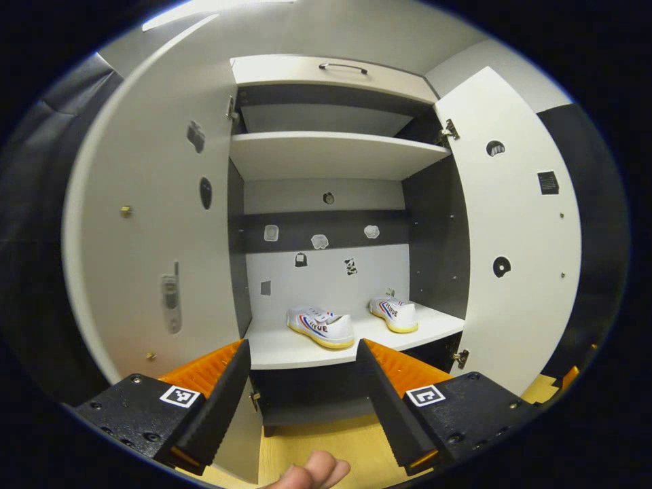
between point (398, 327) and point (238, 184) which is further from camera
Point (238, 184).

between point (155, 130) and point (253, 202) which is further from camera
Point (253, 202).

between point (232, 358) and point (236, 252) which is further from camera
Point (236, 252).

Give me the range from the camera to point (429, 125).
44.4 cm.

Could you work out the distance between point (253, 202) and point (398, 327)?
48.9 cm.

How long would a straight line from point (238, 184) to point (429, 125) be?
52.4 cm.

